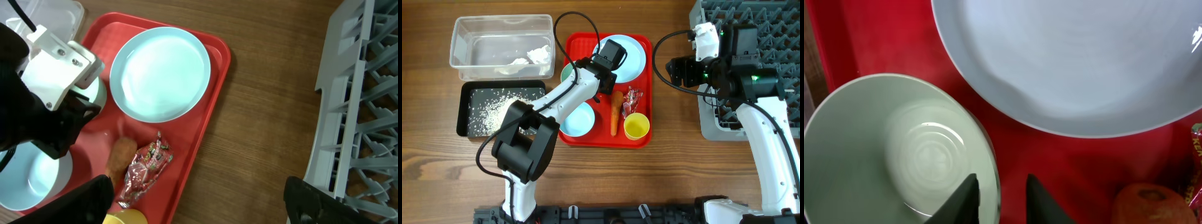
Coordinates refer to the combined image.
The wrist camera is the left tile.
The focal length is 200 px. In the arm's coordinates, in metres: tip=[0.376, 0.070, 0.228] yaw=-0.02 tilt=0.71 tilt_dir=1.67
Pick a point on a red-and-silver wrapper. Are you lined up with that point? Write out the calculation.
Red-and-silver wrapper: at (146, 164)
Going straight down, the gripper lands at: (212, 173)
Gap right in the picture ≈ -0.103 m
Gap up in the picture ≈ 0.013 m
Picture right, in the arm's axes = (cos(yaw), sin(yaw)) = (cos(-0.02), sin(-0.02)) = (1.000, -0.020)
Picture up, in the arm's axes = (-sin(yaw), cos(yaw)) = (0.020, 1.000)
Move = gap right × picture right + gap up × picture up = -0.103 × (1.000, -0.020) + 0.013 × (0.020, 1.000) = (-0.103, 0.015) m
Goal = tip + move = (0.376, 0.070) + (-0.103, 0.015) = (0.273, 0.085) m
Length of the move = √((-0.103)² + 0.015²) = 0.104 m
Lined up (within 0.02 m)? 0.104 ≥ 0.02, so no
